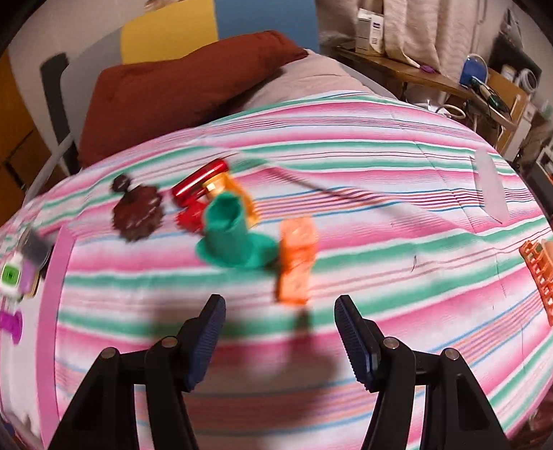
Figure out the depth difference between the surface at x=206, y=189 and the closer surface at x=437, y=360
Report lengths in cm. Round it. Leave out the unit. 15
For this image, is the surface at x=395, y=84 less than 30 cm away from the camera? no
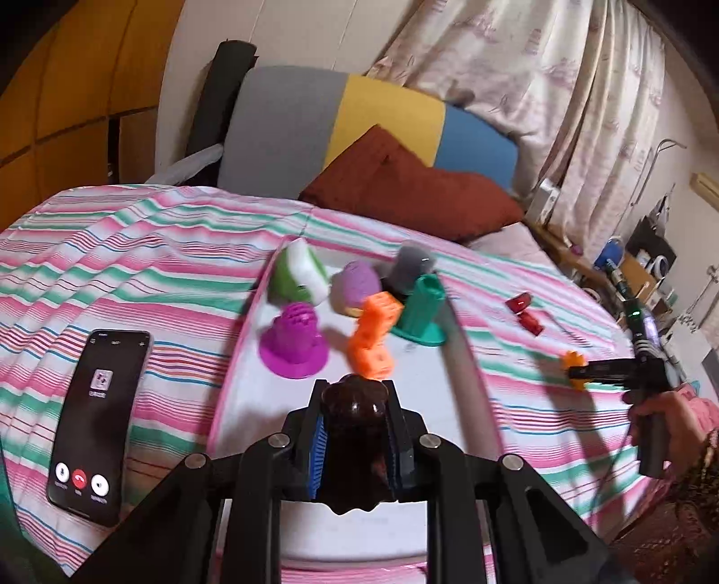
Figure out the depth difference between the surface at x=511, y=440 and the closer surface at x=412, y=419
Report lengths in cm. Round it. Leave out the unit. 11
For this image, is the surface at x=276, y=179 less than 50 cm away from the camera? no
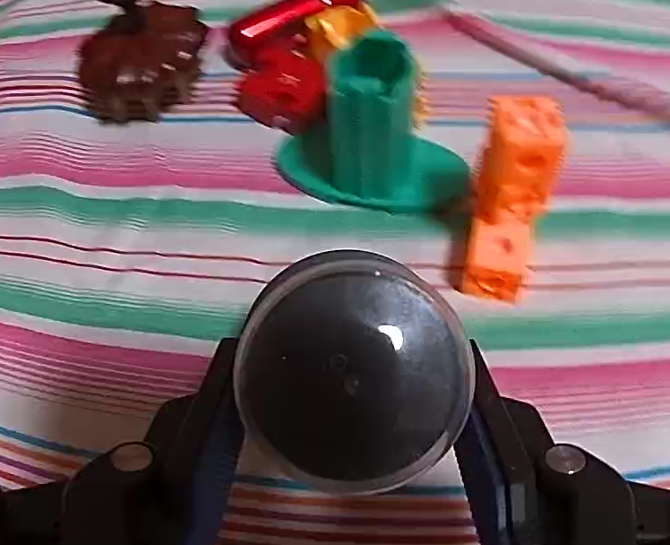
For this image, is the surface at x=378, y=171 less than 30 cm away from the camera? yes
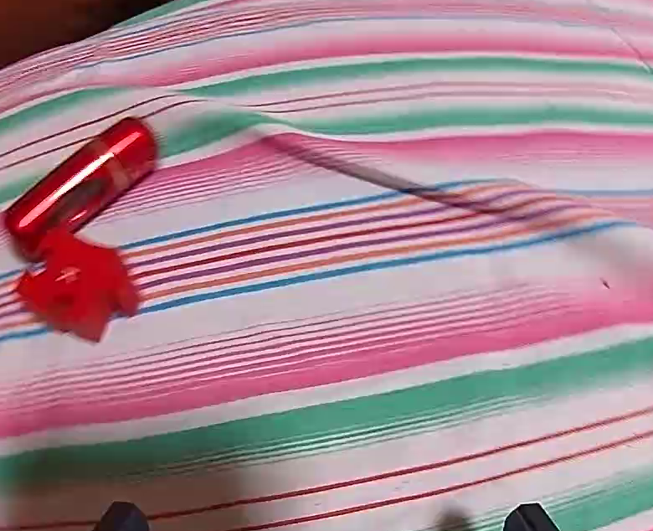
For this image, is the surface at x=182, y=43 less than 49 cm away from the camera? yes
